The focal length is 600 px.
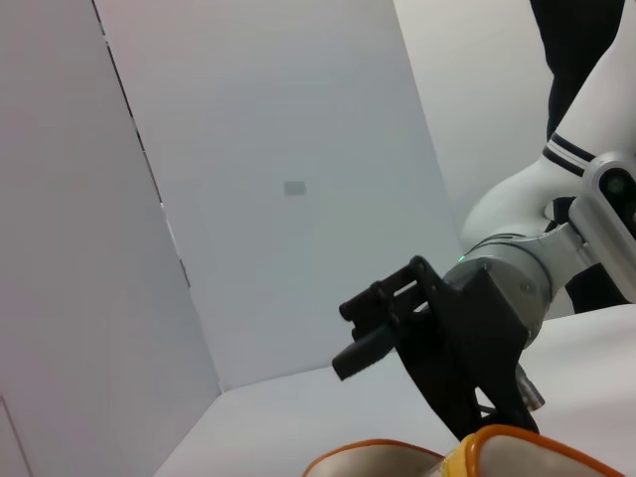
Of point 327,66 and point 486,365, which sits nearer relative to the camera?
point 486,365

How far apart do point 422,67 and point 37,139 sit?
3.848 ft

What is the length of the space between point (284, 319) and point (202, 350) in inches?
5.28

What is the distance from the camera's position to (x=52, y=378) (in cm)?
60.1

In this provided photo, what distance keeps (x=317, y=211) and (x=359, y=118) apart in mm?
146

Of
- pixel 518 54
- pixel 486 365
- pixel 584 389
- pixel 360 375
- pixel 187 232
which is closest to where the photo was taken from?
pixel 486 365

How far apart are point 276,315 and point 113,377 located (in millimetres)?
290

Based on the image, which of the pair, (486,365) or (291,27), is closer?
(486,365)

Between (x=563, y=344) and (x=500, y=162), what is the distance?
3.189ft

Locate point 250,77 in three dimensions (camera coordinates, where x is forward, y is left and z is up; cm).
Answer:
(88.0, 8.7, 23.9)

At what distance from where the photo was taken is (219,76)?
88.9cm

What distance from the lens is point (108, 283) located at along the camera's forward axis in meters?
0.74

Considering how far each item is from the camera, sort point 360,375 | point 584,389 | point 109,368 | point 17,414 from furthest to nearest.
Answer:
1. point 360,375
2. point 109,368
3. point 584,389
4. point 17,414

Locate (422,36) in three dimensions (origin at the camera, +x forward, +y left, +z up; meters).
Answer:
(1.621, -0.296, 0.546)

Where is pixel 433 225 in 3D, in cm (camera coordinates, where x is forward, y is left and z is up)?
(86.0, -17.4, 2.3)

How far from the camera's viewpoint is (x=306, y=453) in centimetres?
65.4

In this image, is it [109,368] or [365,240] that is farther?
[365,240]

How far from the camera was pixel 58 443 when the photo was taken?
58.3 centimetres

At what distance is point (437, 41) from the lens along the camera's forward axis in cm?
161.2

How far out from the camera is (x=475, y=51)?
1.59m

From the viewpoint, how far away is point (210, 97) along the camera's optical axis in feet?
2.94

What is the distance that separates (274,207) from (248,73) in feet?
0.65

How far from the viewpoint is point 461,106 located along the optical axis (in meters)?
1.62
